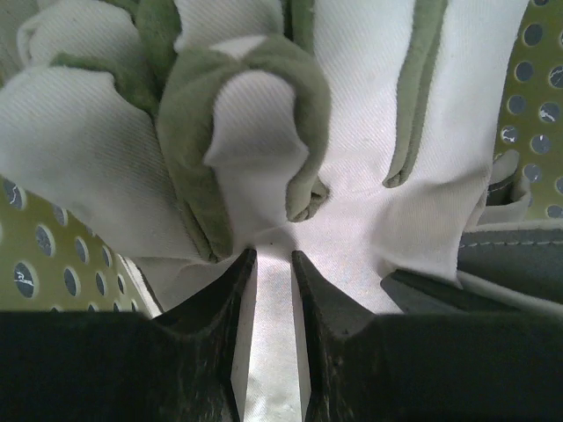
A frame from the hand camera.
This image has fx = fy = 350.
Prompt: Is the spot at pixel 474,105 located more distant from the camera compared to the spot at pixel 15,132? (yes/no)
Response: Yes.

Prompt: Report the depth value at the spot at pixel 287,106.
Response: 8.4cm.

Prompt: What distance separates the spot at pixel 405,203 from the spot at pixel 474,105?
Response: 4.2cm.

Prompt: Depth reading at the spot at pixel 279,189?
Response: 10.5cm.

